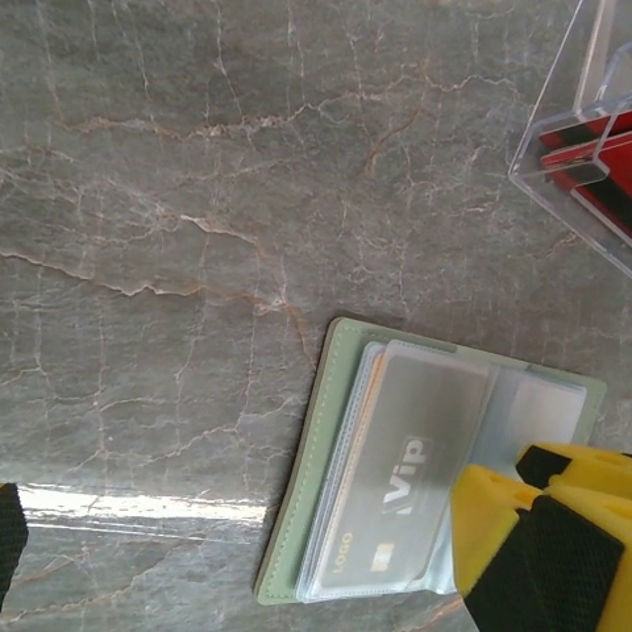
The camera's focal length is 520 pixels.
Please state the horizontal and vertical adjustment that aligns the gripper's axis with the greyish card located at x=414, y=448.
The in-plane displacement from the gripper axis to the greyish card located at x=414, y=448 amounts to 5.1 centimeters right and 5.4 centimeters down.

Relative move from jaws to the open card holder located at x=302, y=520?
I'd say 0.9 centimeters right, 6.9 centimeters down and 6.1 centimeters forward.

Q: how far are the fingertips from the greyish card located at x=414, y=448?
Approximately 11.0 centimeters.

